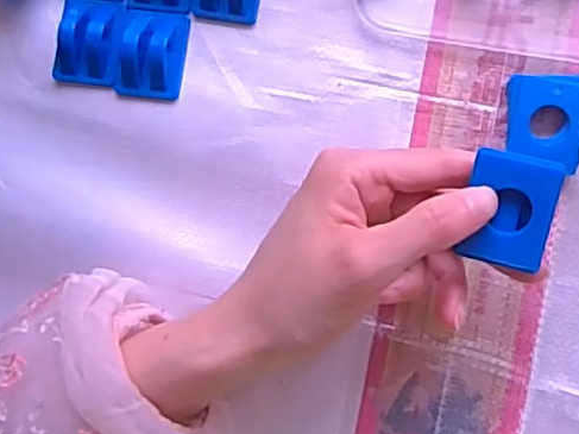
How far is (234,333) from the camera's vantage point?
0.930 feet

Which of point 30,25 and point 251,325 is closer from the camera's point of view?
point 251,325

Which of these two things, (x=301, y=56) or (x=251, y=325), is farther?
(x=301, y=56)

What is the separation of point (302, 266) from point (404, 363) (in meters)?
0.10

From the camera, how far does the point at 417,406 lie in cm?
33.3

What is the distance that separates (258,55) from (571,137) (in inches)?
6.13

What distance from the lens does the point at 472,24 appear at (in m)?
0.34

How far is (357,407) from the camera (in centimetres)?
34.1

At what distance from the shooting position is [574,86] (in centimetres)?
31.7

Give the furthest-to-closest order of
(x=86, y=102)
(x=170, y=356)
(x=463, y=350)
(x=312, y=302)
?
(x=86, y=102), (x=463, y=350), (x=170, y=356), (x=312, y=302)

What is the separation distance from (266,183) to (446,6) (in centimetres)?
12.2

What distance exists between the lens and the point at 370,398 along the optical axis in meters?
0.34

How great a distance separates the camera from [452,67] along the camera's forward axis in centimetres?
34.0

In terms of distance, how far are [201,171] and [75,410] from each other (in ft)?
0.43

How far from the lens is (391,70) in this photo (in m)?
0.34

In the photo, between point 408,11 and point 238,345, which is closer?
point 238,345

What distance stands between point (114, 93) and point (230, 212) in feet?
0.29

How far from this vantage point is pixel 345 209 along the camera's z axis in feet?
0.92

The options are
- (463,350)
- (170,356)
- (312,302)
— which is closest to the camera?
(312,302)

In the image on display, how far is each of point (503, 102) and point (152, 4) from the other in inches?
7.24

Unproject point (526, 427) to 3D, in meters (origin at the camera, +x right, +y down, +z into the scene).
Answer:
(0.109, 0.097, 0.323)

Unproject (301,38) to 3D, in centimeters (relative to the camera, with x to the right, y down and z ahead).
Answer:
(0.6, -9.0, 35.5)

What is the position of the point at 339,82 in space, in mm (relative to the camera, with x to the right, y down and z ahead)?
(25, -66, 350)
